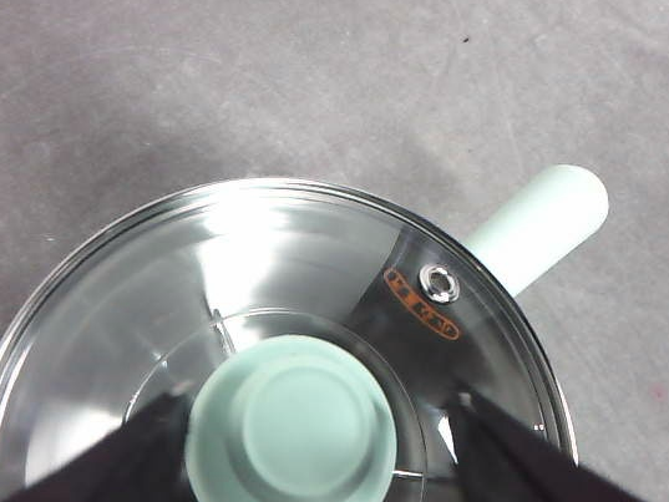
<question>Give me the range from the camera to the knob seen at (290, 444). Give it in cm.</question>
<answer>10.8 cm</answer>
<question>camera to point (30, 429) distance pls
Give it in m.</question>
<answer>0.153 m</answer>
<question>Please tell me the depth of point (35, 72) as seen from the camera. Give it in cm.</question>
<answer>34.2 cm</answer>
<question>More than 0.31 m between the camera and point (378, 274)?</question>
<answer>no</answer>
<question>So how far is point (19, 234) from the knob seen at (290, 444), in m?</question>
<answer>0.258 m</answer>
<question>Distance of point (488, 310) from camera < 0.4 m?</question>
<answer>yes</answer>
